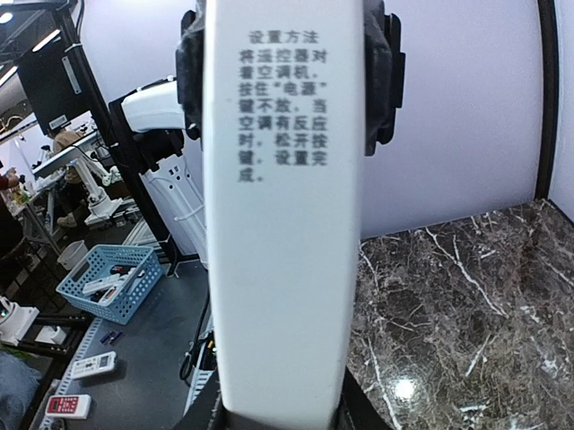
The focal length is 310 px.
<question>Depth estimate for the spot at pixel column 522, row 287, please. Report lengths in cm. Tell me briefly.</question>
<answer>Approximately 42.3 cm.</answer>
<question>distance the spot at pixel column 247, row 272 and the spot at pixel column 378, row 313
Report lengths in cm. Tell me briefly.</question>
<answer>I get 50.3 cm.</answer>
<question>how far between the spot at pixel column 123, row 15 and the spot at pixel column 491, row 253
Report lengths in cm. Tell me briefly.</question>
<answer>Estimated: 89.4 cm.</answer>
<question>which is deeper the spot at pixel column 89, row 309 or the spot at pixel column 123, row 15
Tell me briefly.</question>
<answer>The more distant is the spot at pixel column 89, row 309.</answer>
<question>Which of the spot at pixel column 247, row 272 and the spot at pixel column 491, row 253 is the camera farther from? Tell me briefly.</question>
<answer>My answer is the spot at pixel column 491, row 253.</answer>
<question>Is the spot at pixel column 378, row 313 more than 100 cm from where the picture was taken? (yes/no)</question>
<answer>No</answer>
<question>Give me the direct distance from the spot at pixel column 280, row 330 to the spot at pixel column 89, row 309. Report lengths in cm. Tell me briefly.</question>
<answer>Just about 81.7 cm.</answer>
